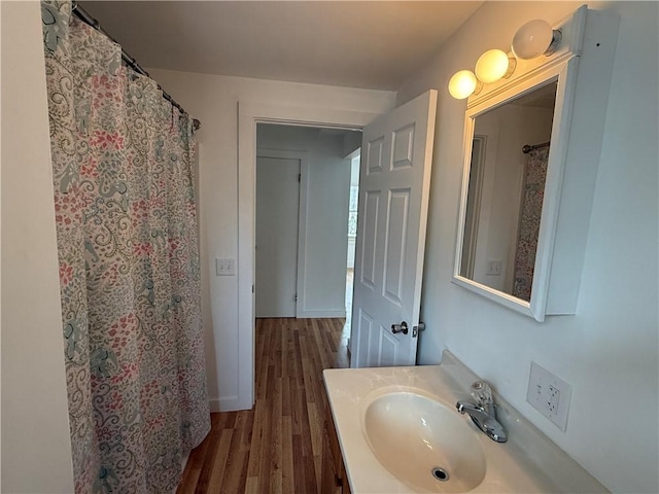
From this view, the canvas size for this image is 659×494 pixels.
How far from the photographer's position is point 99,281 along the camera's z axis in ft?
2.95

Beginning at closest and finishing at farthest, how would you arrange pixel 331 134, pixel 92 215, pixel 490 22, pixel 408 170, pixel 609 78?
pixel 609 78 → pixel 92 215 → pixel 490 22 → pixel 408 170 → pixel 331 134

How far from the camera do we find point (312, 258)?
3.71 meters

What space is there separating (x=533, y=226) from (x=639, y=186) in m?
0.23

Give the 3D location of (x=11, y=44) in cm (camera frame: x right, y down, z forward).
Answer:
(-48, -31, 46)

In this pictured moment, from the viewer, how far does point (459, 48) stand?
1.27 meters

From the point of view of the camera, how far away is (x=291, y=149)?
3465mm

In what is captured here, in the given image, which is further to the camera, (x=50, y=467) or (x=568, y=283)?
(x=568, y=283)

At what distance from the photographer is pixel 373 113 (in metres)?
1.98

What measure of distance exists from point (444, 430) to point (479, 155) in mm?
953

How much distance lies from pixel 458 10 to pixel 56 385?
1.65 m

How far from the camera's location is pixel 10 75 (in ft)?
1.48

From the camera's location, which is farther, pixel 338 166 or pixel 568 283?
pixel 338 166

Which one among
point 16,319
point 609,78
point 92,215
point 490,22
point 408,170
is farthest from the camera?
point 408,170

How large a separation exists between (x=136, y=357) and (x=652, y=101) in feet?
4.88

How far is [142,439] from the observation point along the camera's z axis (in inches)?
42.8

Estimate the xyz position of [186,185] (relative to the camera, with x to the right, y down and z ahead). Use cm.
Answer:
(-76, -32, 159)

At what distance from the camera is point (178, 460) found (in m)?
1.49

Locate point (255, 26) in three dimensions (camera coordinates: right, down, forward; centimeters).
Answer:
(-32, -96, 130)

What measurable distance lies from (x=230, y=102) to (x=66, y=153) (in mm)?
1308

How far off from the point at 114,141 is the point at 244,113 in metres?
1.05

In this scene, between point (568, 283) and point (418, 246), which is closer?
point (568, 283)

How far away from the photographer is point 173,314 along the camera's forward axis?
1.46 m
